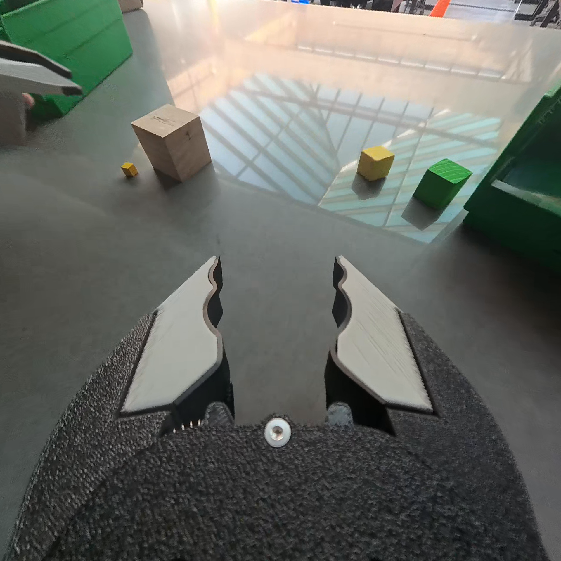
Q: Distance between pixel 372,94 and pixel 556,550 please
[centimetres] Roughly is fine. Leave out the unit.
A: 50
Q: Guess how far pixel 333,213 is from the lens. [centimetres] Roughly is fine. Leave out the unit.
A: 24
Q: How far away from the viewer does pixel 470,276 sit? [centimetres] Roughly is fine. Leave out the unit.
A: 20
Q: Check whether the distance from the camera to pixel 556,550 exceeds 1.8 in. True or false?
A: true
